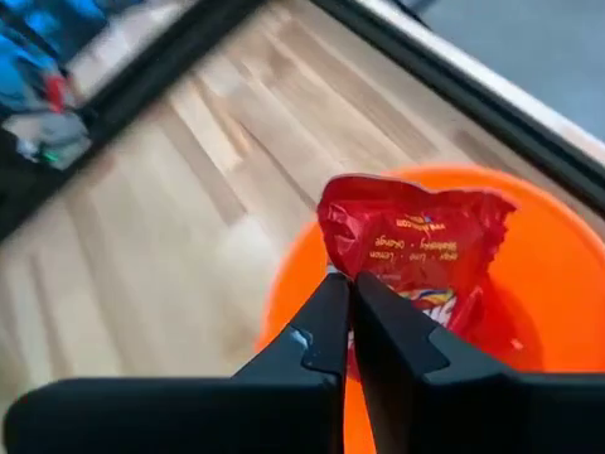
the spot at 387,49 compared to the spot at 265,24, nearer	The spot at 387,49.
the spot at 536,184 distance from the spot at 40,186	50 cm.
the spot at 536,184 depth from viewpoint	28 cm.
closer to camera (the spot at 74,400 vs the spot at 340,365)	The spot at 74,400.
